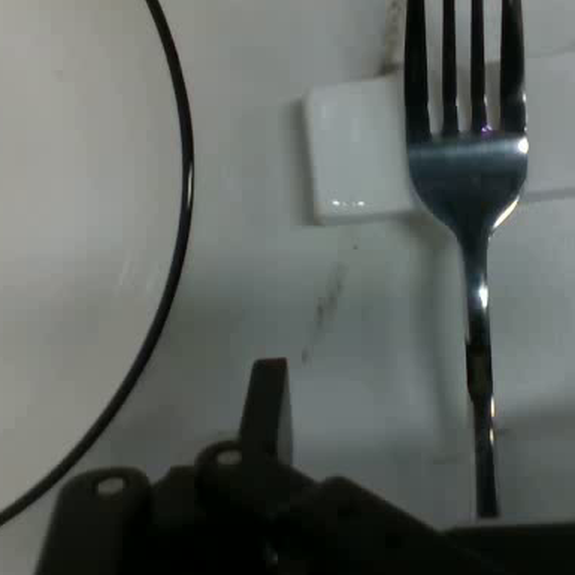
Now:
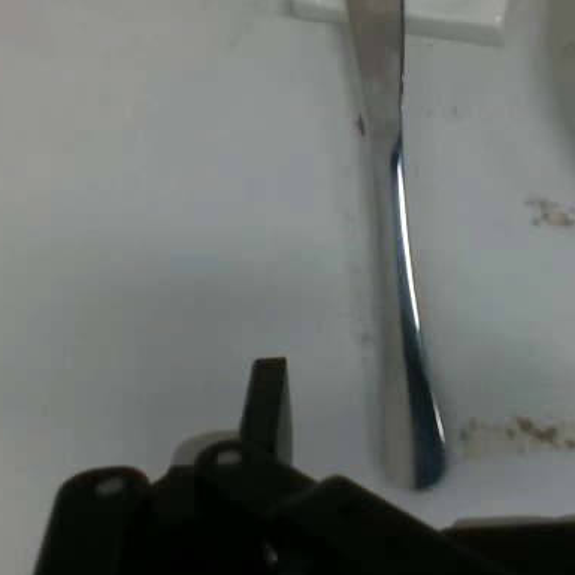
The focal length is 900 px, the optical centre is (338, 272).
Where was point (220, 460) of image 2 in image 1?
on the gripper
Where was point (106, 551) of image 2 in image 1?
on the gripper
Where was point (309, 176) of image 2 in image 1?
out of view
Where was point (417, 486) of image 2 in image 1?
out of view
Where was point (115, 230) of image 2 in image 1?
out of view
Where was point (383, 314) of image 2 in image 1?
out of view
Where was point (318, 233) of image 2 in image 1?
out of view
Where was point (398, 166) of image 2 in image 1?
out of view
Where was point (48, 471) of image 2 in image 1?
out of view
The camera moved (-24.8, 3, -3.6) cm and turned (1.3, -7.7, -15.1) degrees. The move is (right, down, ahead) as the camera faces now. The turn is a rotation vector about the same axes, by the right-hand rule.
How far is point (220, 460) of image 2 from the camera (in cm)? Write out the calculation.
Match in image 1: it moves with the camera, so can't triangulate
Depth ≈ 13.4 cm
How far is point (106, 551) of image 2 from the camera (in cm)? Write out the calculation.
Match in image 1: it moves with the camera, so can't triangulate
Depth ≈ 11.4 cm
